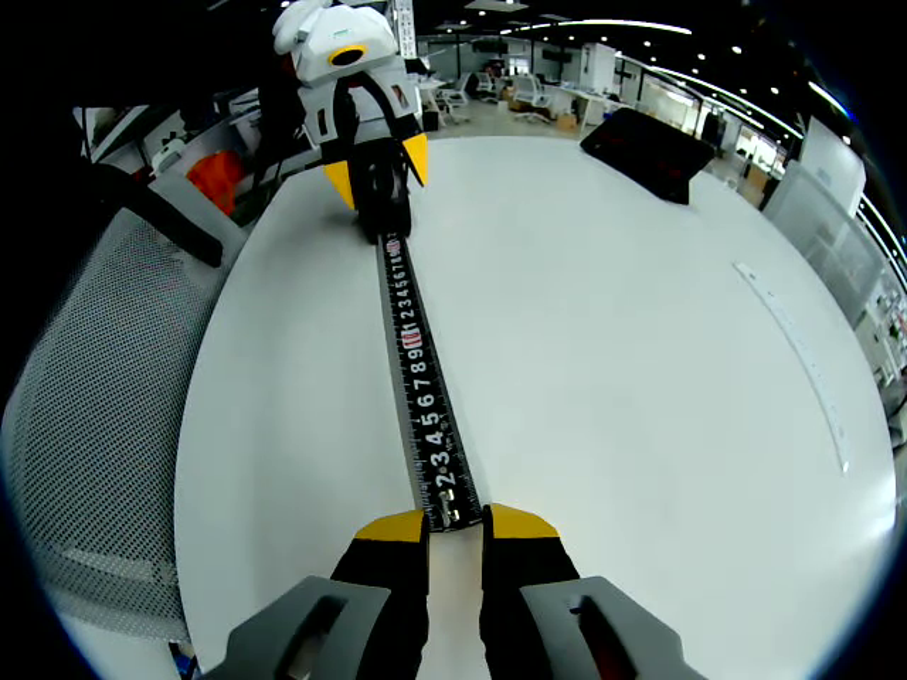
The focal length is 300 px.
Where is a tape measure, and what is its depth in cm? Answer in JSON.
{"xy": [440, 466], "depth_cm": 12.7}
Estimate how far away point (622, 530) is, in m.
0.12
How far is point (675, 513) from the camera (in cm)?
11.5
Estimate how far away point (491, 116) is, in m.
2.96
